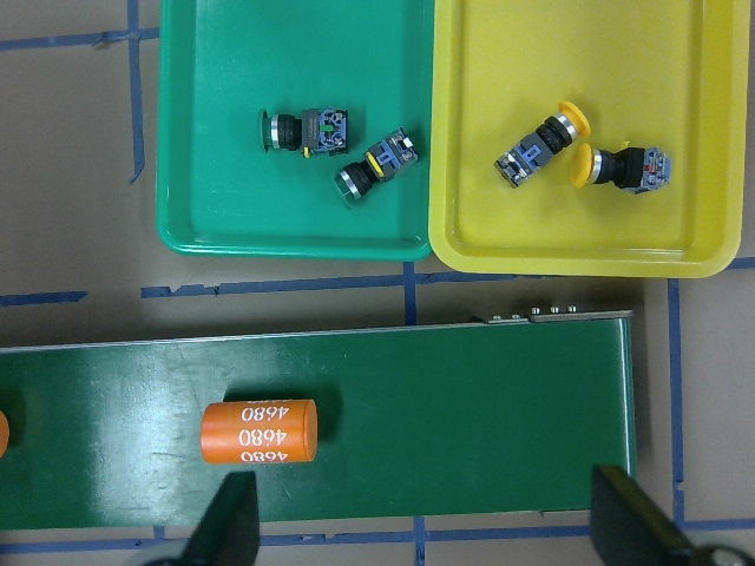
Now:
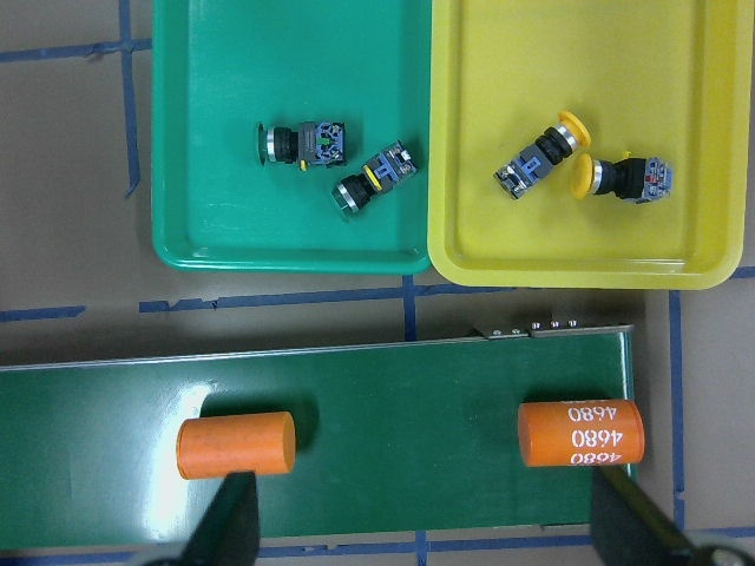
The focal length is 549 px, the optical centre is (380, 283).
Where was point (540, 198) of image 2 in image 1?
[540, 186]
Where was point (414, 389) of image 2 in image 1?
[414, 373]
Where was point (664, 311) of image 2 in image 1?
[663, 301]
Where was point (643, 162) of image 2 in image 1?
[642, 151]
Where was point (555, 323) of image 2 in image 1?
[554, 309]
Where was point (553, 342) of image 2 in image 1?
[553, 328]
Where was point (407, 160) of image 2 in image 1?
[409, 148]
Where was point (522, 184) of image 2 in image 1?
[522, 172]
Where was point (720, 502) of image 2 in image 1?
[719, 493]
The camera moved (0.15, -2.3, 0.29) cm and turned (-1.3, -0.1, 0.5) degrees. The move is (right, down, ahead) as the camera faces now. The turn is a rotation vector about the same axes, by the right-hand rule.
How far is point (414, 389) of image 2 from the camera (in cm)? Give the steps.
In image 1: (414, 373)
Lens distortion: small
Corrected for the turn = (414, 373) rotated by (1.3, 0.1, -0.5) degrees = (416, 360)
Disparity in y = 360 - 389 = -29 px
Pixels from centre = 360 - 283 = 77 px
Depth = (focal length * move down - pixels from centre * move ahead) / disparity = (549 * (-2.3) - 77 * 0.29) / (-29) = (-1262.7 - 22.33) / (-29) = -1285.03 / (-29) = 44.3 cm
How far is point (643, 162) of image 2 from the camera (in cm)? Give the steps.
In image 1: (642, 151)
Lens distortion: small
Corrected for the turn = (642, 151) rotated by (1.3, 0.1, -0.5) degrees = (643, 135)
Disparity in y = 135 - 162 = -27 px
Pixels from centre = 135 - 283 = -148 px
Depth = (focal length * move down - pixels from centre * move ahead) / disparity = (549 * (-2.3) - (-148) * 0.29) / (-27) = (-1262.7 - (-42.92)) / (-27) = -1219.78 / (-27) = 45.2 cm
